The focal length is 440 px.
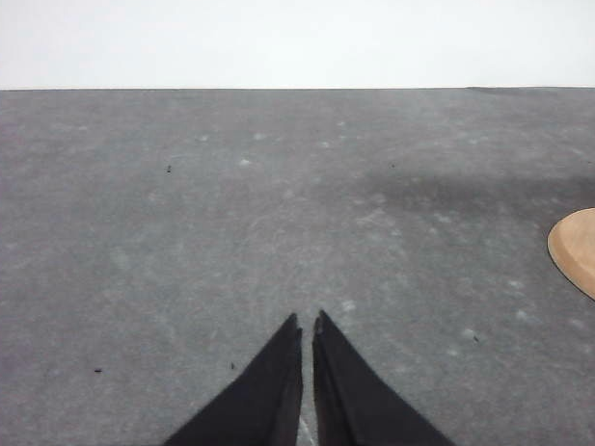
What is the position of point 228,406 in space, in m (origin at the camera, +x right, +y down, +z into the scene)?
(-0.013, 0.033, 0.080)

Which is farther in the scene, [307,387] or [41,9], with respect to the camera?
[41,9]

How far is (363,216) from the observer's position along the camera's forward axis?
38.7 cm

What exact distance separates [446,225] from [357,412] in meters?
0.323

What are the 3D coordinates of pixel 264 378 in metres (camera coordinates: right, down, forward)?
(-0.007, 0.032, 0.090)

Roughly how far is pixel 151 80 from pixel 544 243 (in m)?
0.587

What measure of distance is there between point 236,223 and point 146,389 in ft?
0.550

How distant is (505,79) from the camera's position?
0.729 m

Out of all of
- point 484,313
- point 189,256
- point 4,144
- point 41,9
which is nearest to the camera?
point 484,313

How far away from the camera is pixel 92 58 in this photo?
2.163ft

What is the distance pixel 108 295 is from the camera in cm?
29.8

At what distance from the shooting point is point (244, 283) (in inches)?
12.19

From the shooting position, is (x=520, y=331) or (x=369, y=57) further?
(x=369, y=57)

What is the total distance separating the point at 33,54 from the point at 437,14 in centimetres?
60.2

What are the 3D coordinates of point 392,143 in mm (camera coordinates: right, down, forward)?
(115, -98, 531)

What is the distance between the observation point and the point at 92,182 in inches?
16.96

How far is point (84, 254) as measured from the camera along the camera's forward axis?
1.100 feet

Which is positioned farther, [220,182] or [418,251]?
[220,182]

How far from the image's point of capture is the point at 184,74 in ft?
2.240

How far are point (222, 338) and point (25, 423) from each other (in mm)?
105

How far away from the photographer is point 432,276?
319 millimetres

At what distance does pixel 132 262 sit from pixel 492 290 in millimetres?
261

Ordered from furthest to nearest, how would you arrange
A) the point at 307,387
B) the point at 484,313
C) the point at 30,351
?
the point at 484,313 > the point at 30,351 > the point at 307,387
